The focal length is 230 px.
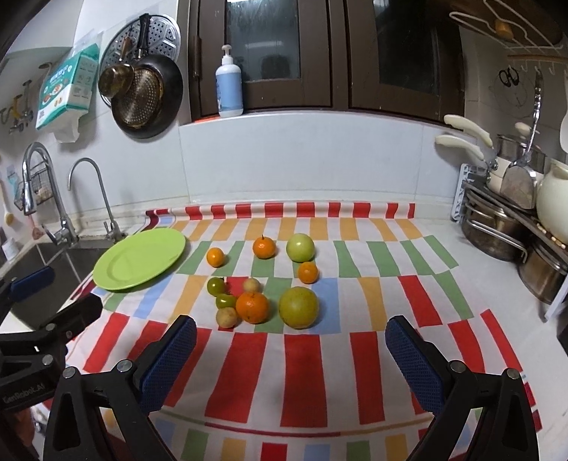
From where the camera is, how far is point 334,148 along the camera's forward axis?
0.496 meters

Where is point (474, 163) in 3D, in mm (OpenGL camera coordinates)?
(521, 200, -459)

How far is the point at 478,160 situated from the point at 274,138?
55.7 centimetres

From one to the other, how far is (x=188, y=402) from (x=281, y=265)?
0.852 ft

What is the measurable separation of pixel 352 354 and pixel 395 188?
0.438 metres

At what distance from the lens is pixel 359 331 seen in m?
0.255

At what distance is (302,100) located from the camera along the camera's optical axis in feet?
1.666

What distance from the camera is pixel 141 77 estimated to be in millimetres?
377

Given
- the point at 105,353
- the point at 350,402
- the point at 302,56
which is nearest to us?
the point at 350,402

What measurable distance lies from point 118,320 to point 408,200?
0.665 m

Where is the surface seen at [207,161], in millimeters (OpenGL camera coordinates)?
(-187, 169, -527)

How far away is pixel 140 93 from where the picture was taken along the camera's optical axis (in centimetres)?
39.9

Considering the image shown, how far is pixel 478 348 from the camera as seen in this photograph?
0.188 m

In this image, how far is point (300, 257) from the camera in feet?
1.248

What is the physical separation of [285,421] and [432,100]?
73.4 centimetres

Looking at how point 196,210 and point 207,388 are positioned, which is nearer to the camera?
point 207,388

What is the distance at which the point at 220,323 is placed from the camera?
263 mm

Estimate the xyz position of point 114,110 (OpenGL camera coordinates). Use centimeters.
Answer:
(-43.5, 31.9, -41.8)

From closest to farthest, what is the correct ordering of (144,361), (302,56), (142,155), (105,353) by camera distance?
(144,361) < (105,353) < (302,56) < (142,155)

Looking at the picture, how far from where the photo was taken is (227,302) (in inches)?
11.22

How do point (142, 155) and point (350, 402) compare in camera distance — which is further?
point (142, 155)

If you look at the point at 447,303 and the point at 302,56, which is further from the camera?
the point at 302,56

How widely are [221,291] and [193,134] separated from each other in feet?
1.272
